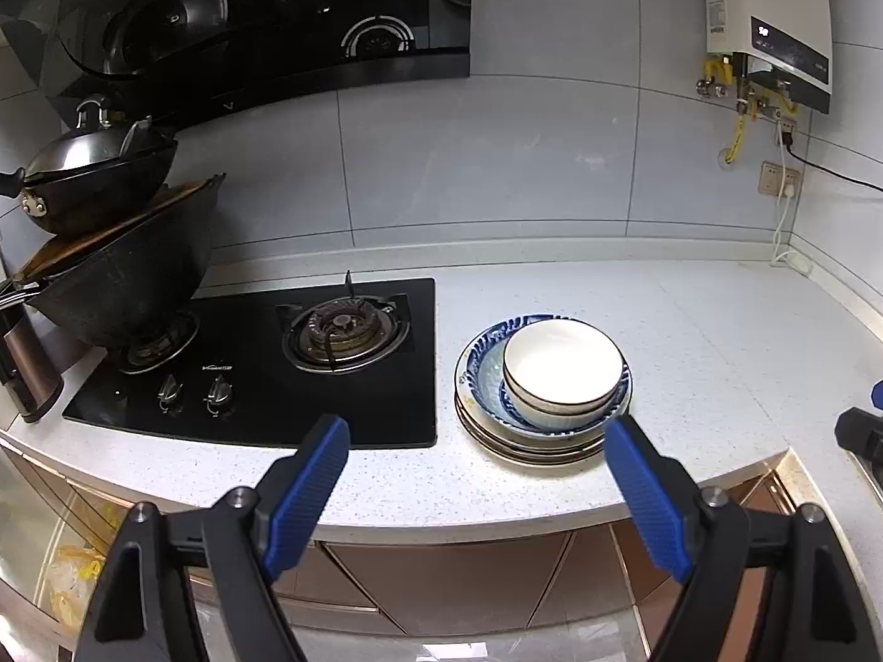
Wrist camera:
the small bowl located at <561, 364>, width
1. 58 mm
2. 17 mm
3. 32 mm
4. 108 mm

4.

I need to know which of the small bowl located at <561, 364> and the black gas hob located at <273, 361> is farther from the camera.
1. the black gas hob
2. the small bowl

1.

Measure how far the black gas hob located at <273, 361> and the small bowl located at <561, 364> are from each other.
1. 701 mm
2. 416 mm

2.

